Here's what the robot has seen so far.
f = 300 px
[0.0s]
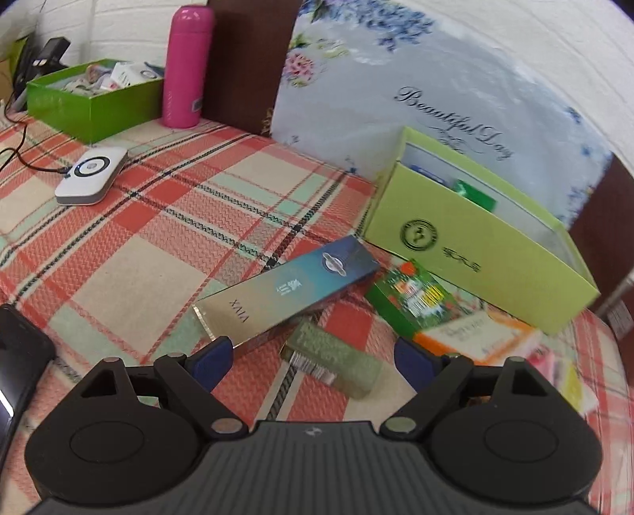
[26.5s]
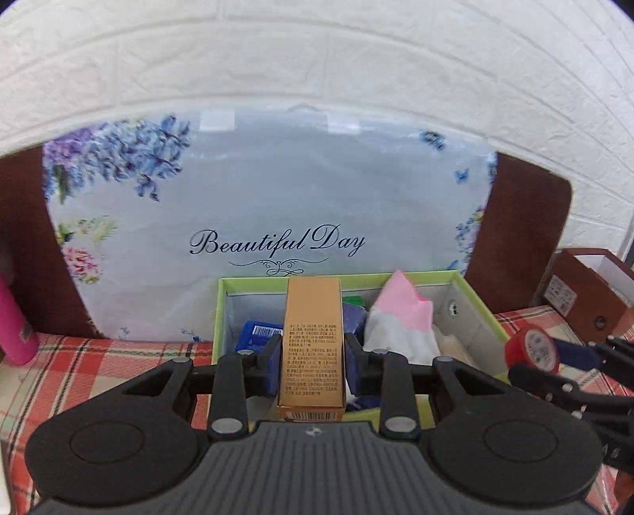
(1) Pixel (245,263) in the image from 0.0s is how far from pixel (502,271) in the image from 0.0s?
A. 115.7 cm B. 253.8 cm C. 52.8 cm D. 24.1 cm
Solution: D. 24.1 cm
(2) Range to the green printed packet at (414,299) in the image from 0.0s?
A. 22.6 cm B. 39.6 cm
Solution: A. 22.6 cm
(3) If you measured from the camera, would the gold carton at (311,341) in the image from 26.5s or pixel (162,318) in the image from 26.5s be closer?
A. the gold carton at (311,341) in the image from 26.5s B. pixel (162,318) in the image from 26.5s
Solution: A. the gold carton at (311,341) in the image from 26.5s
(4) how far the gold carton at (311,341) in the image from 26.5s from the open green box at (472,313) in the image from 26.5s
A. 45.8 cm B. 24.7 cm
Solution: B. 24.7 cm
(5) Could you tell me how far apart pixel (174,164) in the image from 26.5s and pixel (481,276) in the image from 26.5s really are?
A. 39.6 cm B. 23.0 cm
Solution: A. 39.6 cm
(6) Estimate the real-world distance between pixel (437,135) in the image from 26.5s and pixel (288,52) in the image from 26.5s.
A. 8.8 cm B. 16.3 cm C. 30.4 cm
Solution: B. 16.3 cm
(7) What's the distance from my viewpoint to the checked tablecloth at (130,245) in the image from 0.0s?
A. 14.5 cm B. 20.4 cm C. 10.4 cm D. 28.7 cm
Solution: B. 20.4 cm
